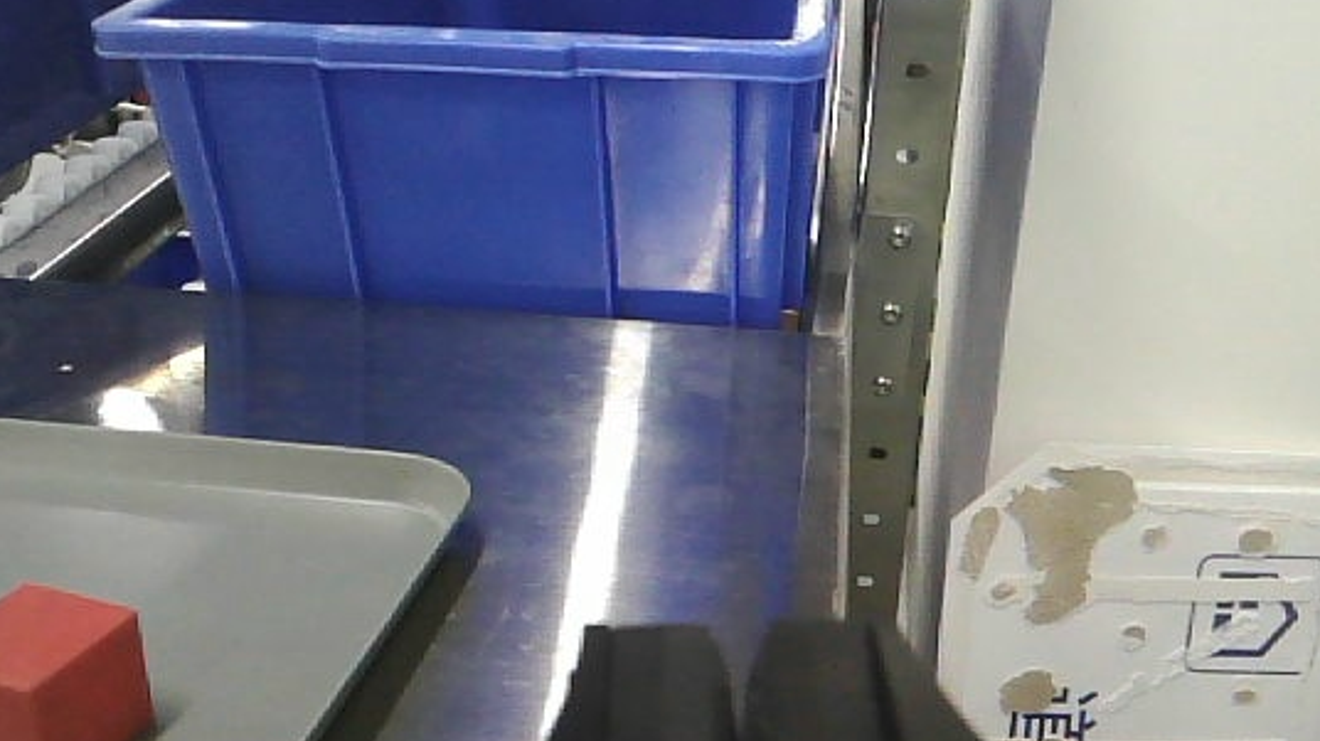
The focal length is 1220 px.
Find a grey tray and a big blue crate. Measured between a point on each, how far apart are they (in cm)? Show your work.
Grey tray: at (264, 562), depth ≈ 42.1 cm
Big blue crate: at (469, 89), depth ≈ 60.5 cm
Offset across the image ≈ 20.6 cm
Depth offset = 60.5 - 42.1 = 18.4 cm
Distance = √(offset across the image² + depth offset²) = √(20.6² + 18.4²) = 27.6 cm
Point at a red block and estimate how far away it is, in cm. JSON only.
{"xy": [52, 697], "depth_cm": 30.3}
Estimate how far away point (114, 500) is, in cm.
45.3
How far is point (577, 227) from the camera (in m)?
0.64
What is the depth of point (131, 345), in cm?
59.5
